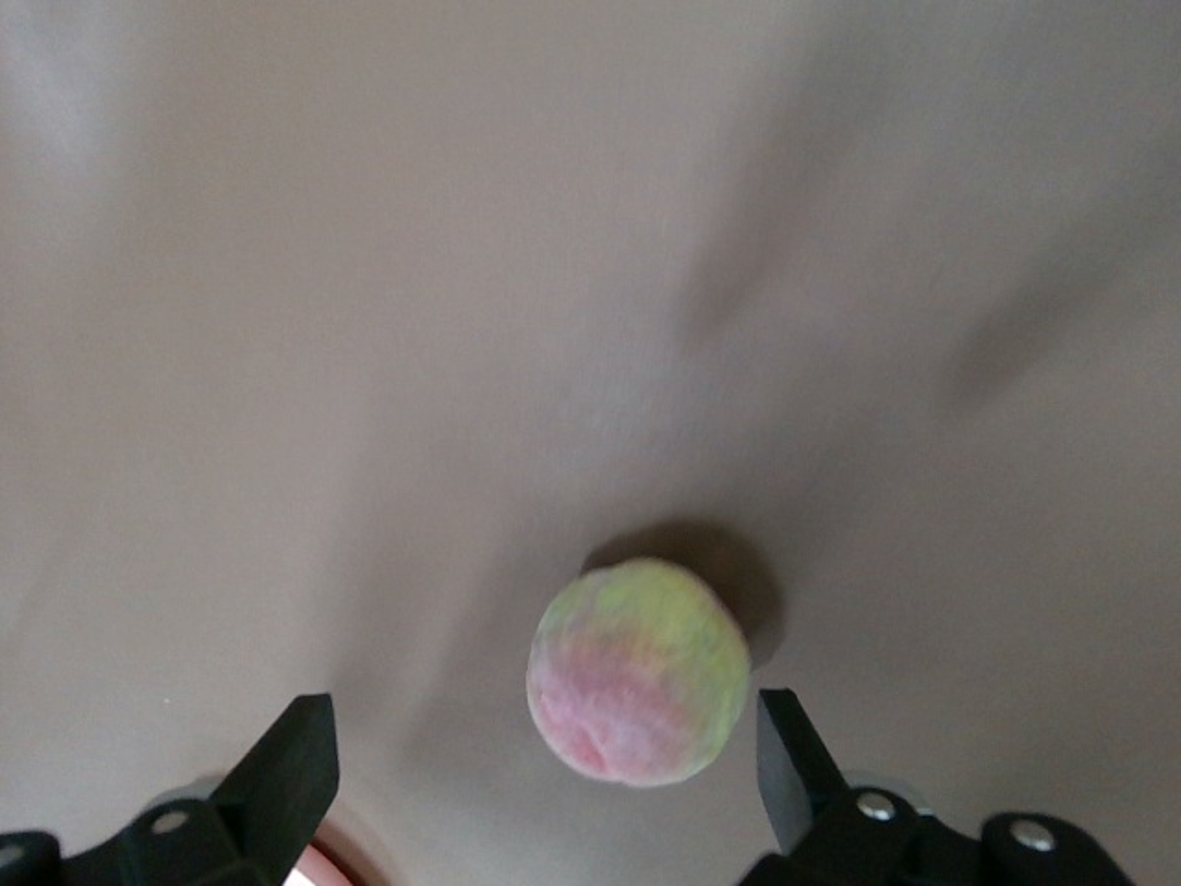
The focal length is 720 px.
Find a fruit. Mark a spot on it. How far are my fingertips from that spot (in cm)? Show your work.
Where the fingertips would meet: at (548, 705), depth: about 16.4 cm
Fruit: at (639, 670), depth: about 21.7 cm
Ahead = object depth - fingertip depth = 21.7 - 16.4 = 5.3 cm
Right of the fingertips: about 2.4 cm
Down from the fingertips: about 0.9 cm
Total distance = sqrt(ahead^2 + right^2 + down^2) = sqrt(5.3^2 + 2.4^2 + 0.9^2) = 5.9 cm
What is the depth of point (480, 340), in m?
0.257
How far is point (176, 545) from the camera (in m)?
0.374
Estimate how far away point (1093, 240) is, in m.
0.181
